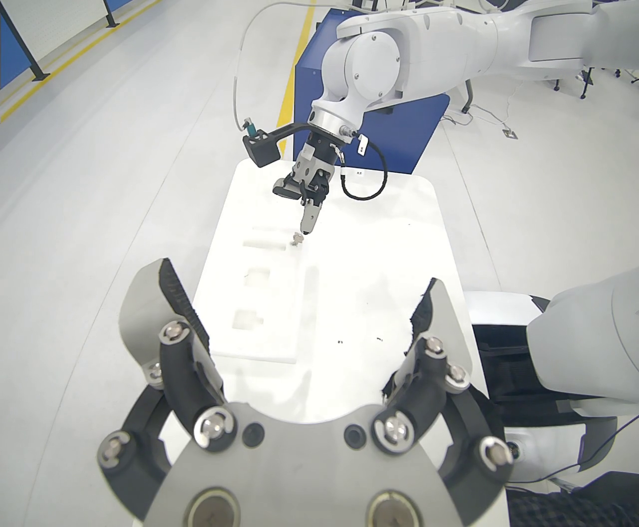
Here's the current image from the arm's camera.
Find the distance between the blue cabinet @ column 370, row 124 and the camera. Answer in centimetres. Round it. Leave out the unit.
67

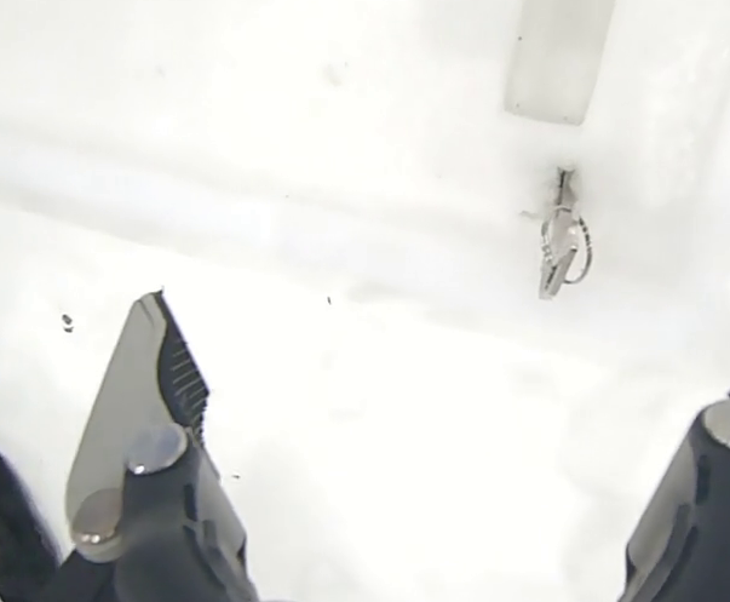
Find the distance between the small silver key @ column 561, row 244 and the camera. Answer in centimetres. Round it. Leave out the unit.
16

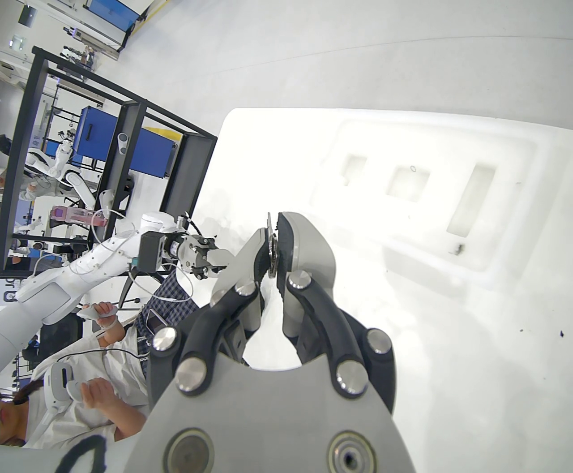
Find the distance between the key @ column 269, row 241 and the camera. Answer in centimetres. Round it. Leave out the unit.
12

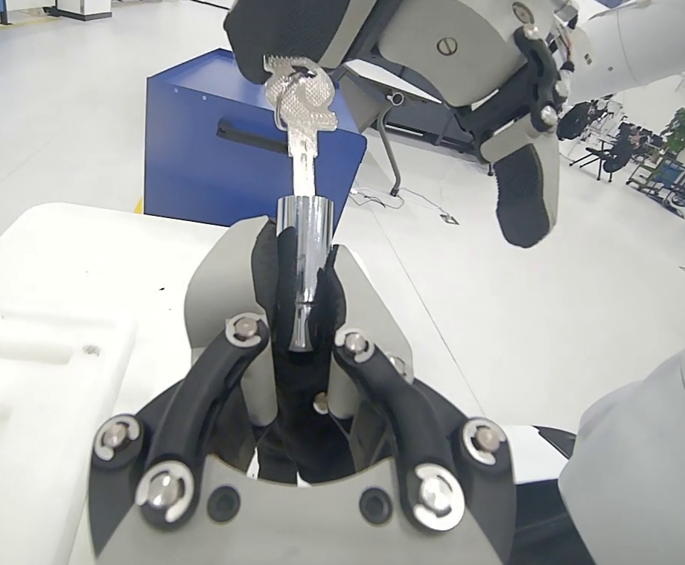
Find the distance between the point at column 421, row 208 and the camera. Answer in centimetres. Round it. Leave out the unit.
281

